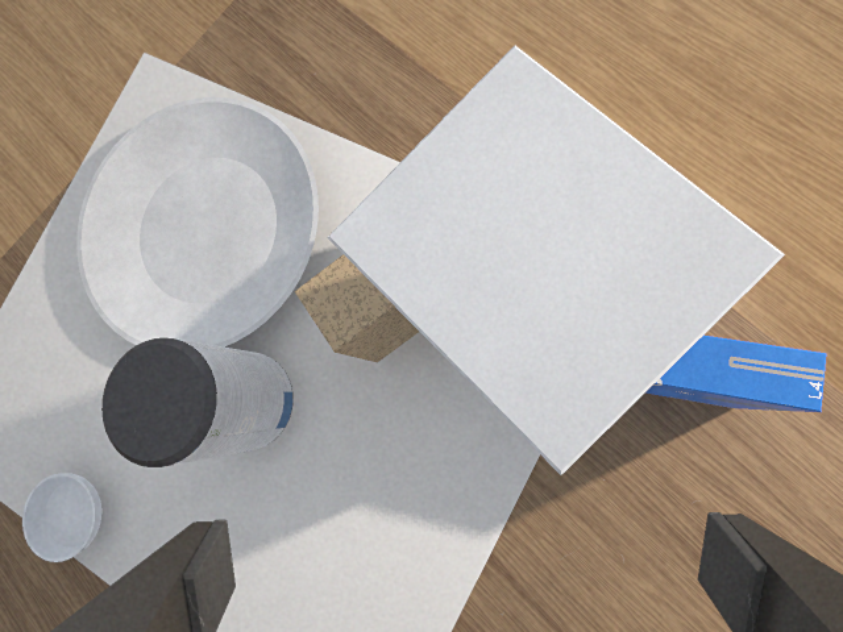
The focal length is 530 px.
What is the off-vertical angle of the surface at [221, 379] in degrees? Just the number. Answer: 0
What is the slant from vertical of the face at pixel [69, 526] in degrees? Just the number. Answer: 90
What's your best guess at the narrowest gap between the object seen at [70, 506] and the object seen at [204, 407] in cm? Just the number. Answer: 10.1
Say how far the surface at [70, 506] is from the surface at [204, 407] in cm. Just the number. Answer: 22.4
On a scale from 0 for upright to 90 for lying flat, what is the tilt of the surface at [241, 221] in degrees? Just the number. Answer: 90
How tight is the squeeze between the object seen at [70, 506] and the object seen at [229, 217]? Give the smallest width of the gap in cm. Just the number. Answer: 11.1
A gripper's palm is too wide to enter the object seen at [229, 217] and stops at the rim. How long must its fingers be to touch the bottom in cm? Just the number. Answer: 1.9
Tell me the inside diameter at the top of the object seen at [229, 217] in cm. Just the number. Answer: 20.2
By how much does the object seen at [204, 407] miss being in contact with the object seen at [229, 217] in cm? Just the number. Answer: 0.4
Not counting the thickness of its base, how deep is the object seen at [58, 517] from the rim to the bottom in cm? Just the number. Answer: 1.3
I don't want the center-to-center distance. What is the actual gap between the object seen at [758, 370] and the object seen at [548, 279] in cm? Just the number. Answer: 0.4
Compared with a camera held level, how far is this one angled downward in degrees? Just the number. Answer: 76
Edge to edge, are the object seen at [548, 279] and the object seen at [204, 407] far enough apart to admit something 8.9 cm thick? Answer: yes
